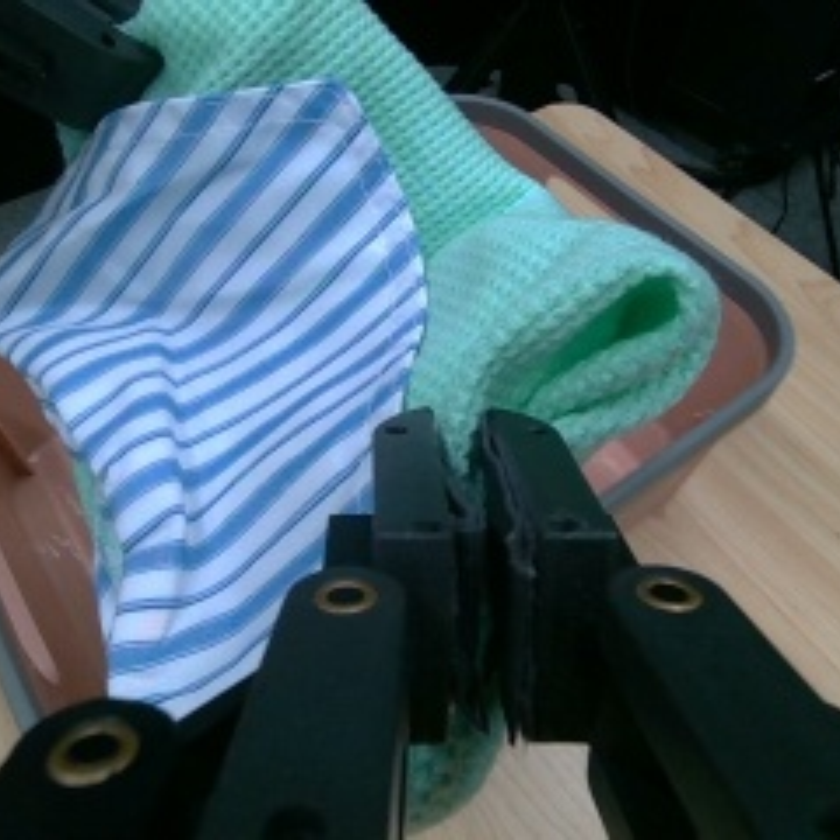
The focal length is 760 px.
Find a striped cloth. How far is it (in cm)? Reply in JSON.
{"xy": [197, 306], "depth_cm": 14.9}
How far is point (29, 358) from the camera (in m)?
0.144
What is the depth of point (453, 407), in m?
0.108
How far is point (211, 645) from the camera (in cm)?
10.1
